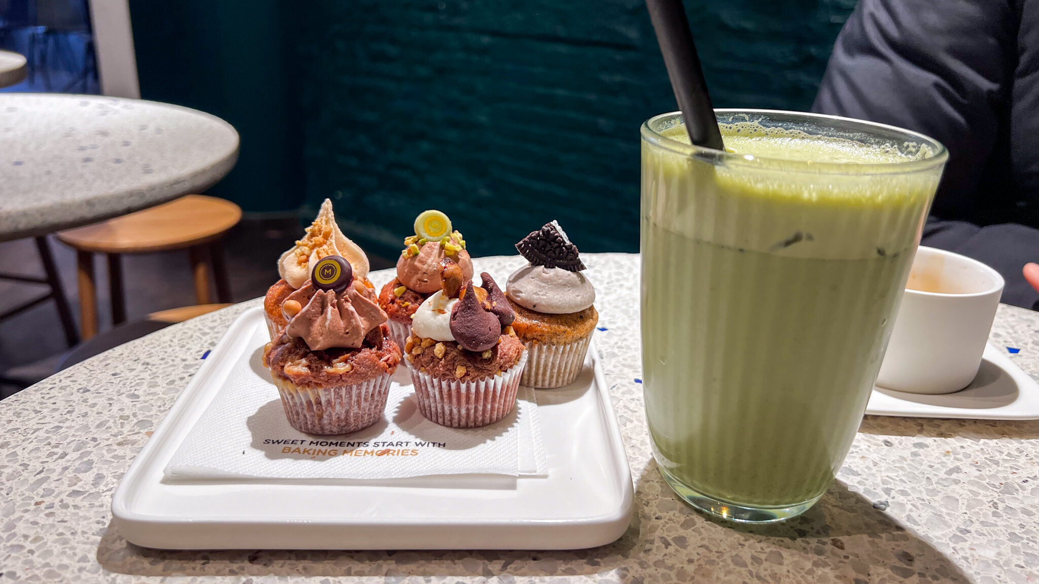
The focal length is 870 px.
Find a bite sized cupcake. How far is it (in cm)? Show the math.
Pixel: (333, 353)
Edge pixels: (333, 256), (333, 432)
Apparent span = 432 − 256 = 176 px
Physical span ≈ 6.4 cm
Depth = focal length × physical span / apparent span = 870 × 6.4 / 176 = 31.6 cm
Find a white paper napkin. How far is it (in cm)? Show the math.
Pixel: (358, 453)
Edge pixels: (187, 434), (543, 447)
Apparent span = √((543 − 187)² + (447 − 434)²) = 356 px
Physical span ≈ 12.0 cm
Depth = focal length × physical span / apparent span = 870 × 12.0 / 356 = 29.3 cm
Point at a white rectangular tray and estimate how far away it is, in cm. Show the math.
Pixel: (386, 508)
Edge pixels: (116, 491), (628, 483)
Apparent span = √((628 − 116)² + (491 − 483)²) = 512 px
Physical span ≈ 15.4 cm
Depth = focal length × physical span / apparent span = 870 × 15.4 / 512 = 26.2 cm
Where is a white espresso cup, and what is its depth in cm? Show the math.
Pixel: (940, 324)
Edge pixels: (913, 393), (967, 258)
Apparent span = √((967 − 913)² + (393 − 258)²) = 145 px
Physical span ≈ 5.4 cm
Depth = focal length × physical span / apparent span = 870 × 5.4 / 145 = 32.4 cm
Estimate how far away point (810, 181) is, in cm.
21.9
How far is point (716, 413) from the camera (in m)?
0.252
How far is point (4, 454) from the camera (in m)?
0.283
